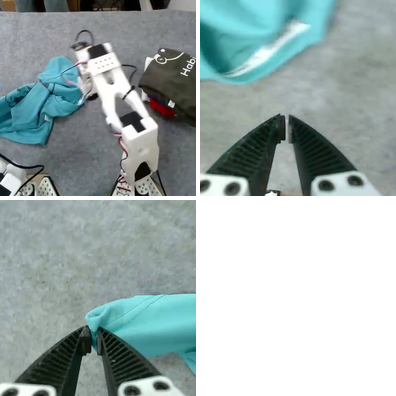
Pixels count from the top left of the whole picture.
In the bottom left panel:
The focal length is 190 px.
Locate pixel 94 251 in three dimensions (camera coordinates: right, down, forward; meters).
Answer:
(-0.003, -0.053, 0.212)

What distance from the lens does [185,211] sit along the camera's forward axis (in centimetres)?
19.3

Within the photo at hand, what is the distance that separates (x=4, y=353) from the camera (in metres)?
0.234

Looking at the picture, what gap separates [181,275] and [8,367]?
23.0 centimetres

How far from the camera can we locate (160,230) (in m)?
0.198

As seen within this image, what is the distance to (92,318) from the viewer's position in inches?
5.71

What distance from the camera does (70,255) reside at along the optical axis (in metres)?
0.218

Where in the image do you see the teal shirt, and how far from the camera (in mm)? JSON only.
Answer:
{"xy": [160, 318], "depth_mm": 146}

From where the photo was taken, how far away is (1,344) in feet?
0.772

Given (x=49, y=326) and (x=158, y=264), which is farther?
(x=49, y=326)

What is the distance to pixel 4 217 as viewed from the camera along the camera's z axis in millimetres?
234

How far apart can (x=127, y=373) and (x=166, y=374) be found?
13.5cm

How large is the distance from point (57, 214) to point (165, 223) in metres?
0.124

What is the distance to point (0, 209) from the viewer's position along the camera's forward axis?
0.772 feet

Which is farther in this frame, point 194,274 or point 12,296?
point 12,296

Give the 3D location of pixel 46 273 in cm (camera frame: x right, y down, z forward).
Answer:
(-6.2, -3.0, 22.4)

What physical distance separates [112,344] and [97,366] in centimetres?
11.4

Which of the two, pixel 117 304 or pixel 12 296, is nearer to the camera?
pixel 117 304
